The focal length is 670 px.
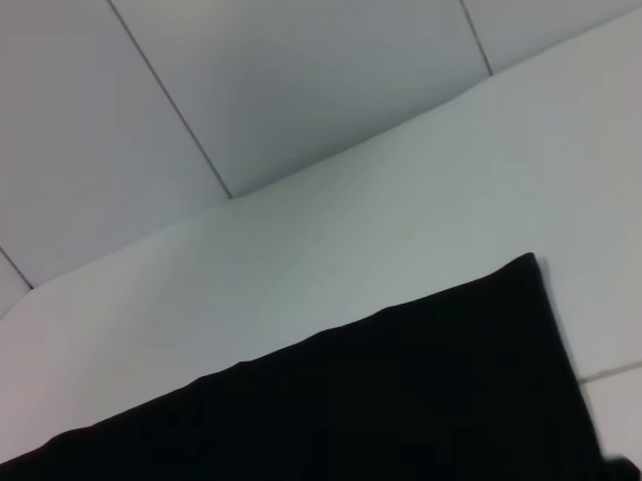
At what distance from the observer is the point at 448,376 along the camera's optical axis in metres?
0.386

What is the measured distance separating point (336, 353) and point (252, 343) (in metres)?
0.107

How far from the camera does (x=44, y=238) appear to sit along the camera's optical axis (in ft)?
3.541

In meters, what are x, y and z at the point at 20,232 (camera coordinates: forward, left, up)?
(1.082, 0.471, 0.012)

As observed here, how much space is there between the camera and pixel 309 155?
0.920 metres

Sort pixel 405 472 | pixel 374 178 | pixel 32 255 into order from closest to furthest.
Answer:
1. pixel 405 472
2. pixel 374 178
3. pixel 32 255

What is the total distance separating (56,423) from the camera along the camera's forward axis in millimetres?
620

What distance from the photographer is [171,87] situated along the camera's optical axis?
0.906 meters

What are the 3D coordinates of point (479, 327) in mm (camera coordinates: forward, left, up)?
(410, -96, -53)

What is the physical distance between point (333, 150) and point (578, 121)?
37.3 cm

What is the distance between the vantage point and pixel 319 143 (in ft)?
2.975

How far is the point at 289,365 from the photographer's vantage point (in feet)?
1.608

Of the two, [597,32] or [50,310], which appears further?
[50,310]

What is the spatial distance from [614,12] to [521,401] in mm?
590

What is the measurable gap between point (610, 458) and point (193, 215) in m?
0.793

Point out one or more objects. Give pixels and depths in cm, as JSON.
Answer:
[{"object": "shirt", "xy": [419, 401], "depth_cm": 38.0}]

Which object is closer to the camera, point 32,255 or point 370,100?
point 370,100

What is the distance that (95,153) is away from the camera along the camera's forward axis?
98.2 cm
